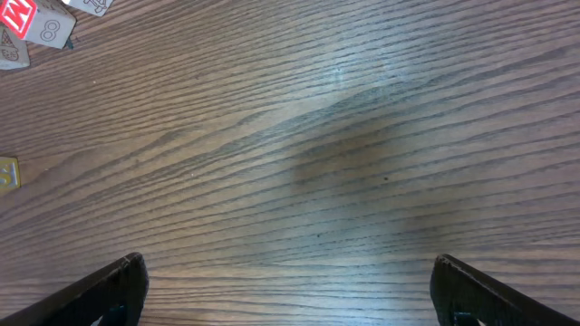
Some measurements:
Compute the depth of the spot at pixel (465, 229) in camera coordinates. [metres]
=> 0.198
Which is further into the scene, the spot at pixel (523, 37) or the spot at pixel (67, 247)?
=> spot at pixel (67, 247)
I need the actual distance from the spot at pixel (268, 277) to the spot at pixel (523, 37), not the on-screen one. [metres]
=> 0.239
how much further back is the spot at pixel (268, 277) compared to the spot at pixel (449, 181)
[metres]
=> 0.045
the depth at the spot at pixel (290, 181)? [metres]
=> 0.221
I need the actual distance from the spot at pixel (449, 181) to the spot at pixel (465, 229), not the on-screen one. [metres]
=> 0.035
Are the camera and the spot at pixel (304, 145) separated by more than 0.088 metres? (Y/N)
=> Y
